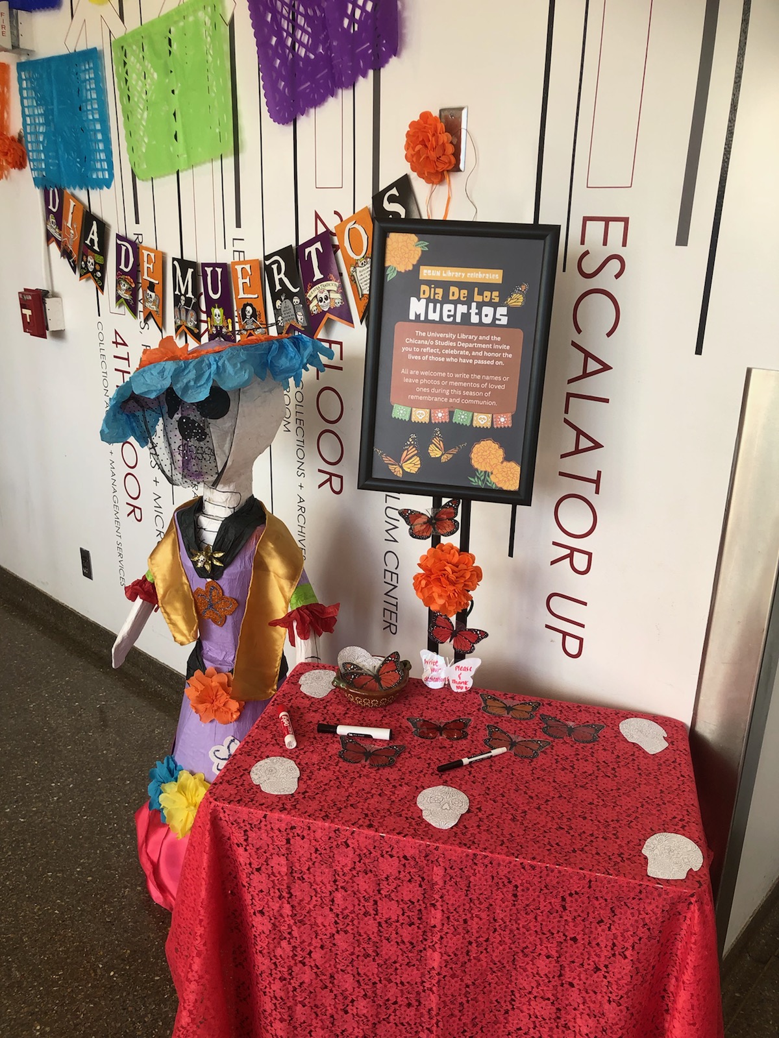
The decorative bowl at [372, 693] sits 2.07 m from the camera.
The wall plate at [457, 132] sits 2.07 m from the camera.
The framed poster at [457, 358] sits 1.98 m from the camera.
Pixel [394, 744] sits 1.98 m from the camera.
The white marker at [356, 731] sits 2.00 m from the camera.
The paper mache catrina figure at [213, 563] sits 2.29 m from the camera.
